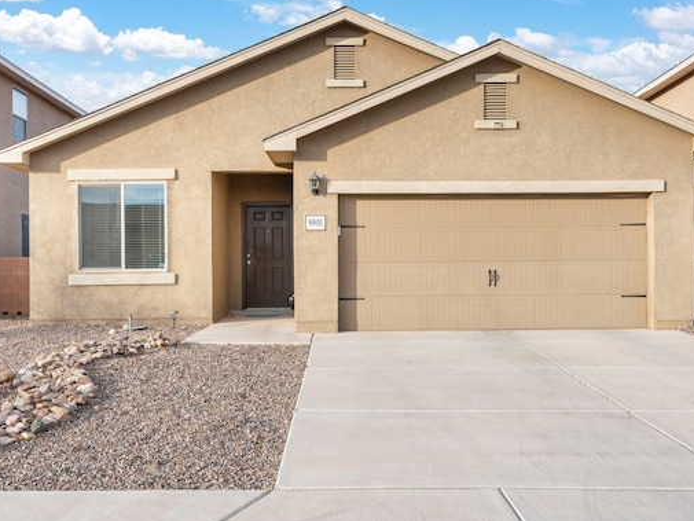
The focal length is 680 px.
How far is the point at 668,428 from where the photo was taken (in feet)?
19.6

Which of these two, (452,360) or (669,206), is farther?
(669,206)

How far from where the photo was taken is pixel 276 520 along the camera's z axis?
13.4 feet

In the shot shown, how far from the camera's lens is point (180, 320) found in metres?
13.0

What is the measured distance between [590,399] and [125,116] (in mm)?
9854

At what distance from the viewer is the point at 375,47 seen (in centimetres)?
1397

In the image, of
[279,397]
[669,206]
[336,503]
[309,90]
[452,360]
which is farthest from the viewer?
[309,90]

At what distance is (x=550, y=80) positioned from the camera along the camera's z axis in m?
11.5

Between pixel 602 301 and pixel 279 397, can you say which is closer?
pixel 279 397

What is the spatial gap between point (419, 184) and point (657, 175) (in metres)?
4.05

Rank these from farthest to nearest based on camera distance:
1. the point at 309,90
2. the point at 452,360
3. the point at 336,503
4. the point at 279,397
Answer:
the point at 309,90 > the point at 452,360 > the point at 279,397 > the point at 336,503

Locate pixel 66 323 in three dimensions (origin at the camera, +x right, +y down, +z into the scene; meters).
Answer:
(-5.27, 1.19, 12.95)

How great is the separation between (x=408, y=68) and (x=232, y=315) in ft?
20.6

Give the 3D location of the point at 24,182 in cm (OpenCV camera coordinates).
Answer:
(-900, -218, 1931)

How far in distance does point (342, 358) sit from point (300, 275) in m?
2.54

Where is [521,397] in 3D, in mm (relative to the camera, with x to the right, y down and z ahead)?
(1820, 1433, 7078)

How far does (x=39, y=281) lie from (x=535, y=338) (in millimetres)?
9080

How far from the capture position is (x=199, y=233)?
12.9 metres

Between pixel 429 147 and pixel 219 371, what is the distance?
5434 millimetres

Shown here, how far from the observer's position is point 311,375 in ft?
26.8

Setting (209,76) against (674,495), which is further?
(209,76)

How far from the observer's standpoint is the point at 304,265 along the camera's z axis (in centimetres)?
1148

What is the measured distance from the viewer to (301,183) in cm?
1146
